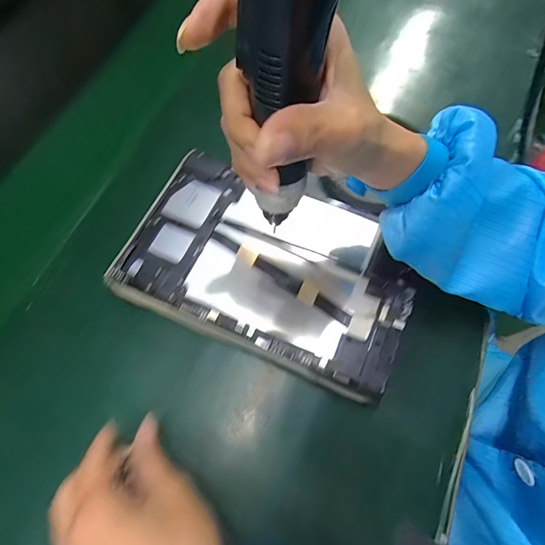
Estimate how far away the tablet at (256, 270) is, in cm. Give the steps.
Endpoints: (142, 216), (404, 330)
Real size ≈ 24.9 cm
Size in the image = √((404 − 142)² + (330 − 216)²) = 286 px
Focal length ≈ 370 px
Distance from the camera = focal length × real size / size in the image = 370 × 24.9 / 286 = 32.2 cm
